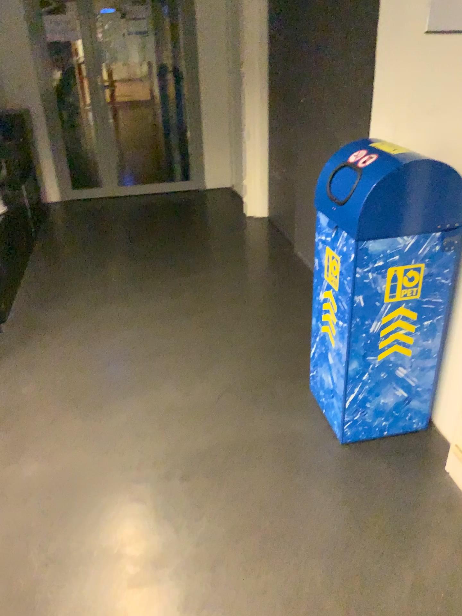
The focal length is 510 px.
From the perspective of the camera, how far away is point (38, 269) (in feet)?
12.1

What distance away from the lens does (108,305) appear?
314 cm

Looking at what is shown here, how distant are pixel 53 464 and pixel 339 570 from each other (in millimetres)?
1107

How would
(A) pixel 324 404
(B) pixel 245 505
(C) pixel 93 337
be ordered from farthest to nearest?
(C) pixel 93 337 > (A) pixel 324 404 > (B) pixel 245 505

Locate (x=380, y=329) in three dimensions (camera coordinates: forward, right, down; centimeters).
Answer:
(178, 52, 10)

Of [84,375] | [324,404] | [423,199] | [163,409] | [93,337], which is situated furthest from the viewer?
[93,337]

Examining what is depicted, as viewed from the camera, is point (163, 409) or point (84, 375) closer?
point (163, 409)

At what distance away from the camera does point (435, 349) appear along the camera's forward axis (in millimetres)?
1858

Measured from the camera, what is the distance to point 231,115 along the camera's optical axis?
4.74 m

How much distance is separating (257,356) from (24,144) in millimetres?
2972

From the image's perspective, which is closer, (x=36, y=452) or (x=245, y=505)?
(x=245, y=505)

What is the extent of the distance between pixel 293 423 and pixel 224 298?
1209 millimetres

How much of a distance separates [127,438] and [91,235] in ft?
8.50

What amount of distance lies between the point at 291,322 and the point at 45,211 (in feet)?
10.1

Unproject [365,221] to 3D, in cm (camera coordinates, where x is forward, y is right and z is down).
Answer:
(160, 42, -25)

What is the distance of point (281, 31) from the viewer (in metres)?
3.41

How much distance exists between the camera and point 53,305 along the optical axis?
3.16 m

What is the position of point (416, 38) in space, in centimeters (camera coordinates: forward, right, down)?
(180, 66, -92)

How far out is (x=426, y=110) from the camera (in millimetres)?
1834

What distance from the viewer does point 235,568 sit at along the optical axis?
155 cm

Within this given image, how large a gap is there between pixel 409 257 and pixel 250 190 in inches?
115

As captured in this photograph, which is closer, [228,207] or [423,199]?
[423,199]

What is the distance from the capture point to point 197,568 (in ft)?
5.10
